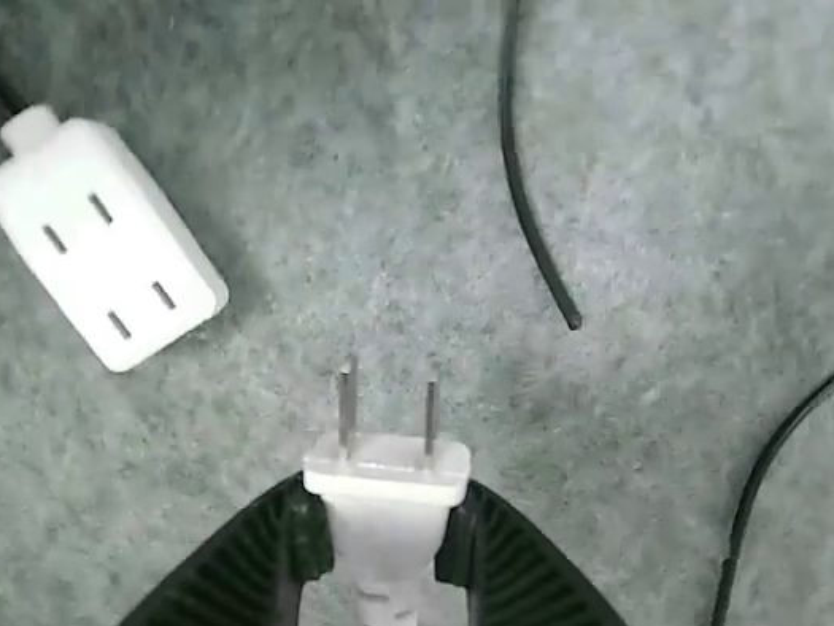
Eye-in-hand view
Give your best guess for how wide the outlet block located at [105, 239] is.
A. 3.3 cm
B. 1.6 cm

A

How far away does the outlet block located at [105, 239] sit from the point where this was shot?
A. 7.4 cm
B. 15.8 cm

B

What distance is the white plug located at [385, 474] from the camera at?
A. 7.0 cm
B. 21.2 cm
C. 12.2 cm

C

